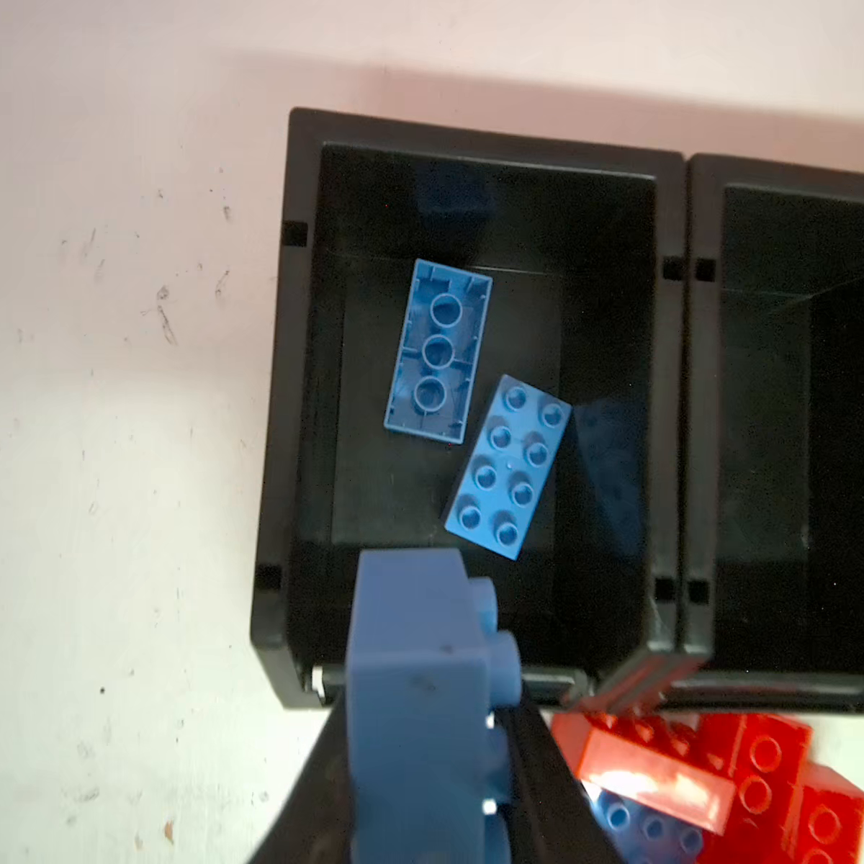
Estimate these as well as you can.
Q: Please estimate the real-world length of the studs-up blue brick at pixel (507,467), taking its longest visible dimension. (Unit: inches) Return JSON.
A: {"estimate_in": 2.5}
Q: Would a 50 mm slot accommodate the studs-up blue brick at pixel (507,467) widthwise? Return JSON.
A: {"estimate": true}
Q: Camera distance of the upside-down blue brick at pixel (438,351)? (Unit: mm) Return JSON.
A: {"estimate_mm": 198}
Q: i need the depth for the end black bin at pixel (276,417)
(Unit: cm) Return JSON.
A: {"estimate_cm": 13.5}
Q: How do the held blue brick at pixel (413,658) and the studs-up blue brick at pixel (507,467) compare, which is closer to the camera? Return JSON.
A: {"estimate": "held blue brick"}
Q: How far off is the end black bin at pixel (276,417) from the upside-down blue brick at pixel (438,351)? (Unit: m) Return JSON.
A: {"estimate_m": 0.082}
